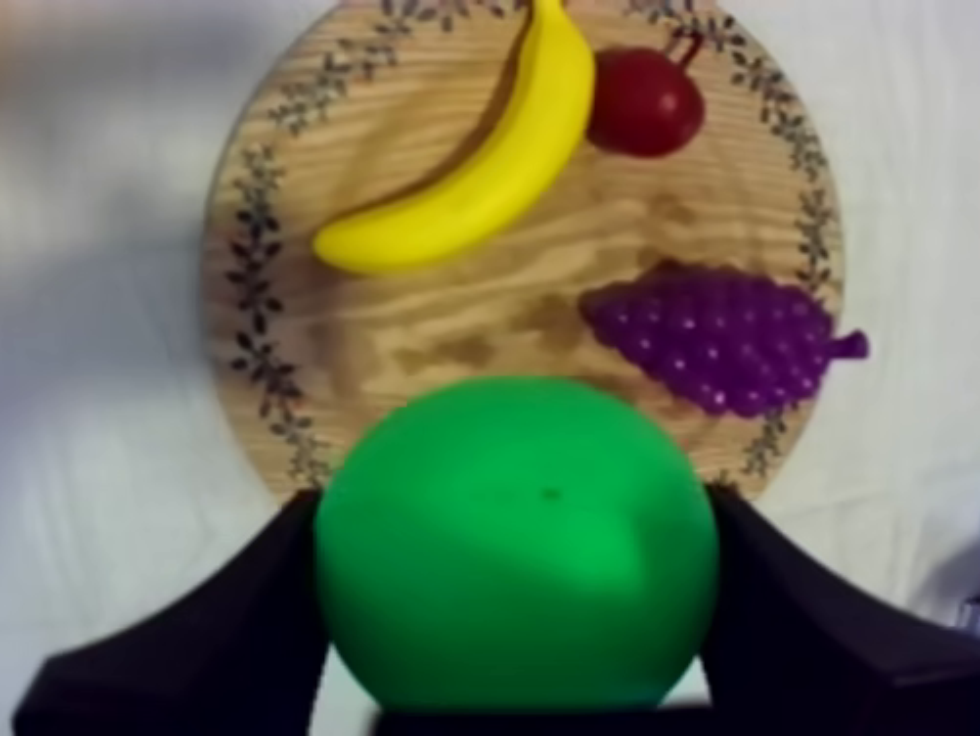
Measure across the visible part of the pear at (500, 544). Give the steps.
Actual size ≈ 6.5 cm
Endpoints: (315, 544), (716, 544)
Apparent size = 716 - 315 = 401 px
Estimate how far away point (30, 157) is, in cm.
28.7
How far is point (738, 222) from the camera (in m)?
0.377
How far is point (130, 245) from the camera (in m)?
0.310
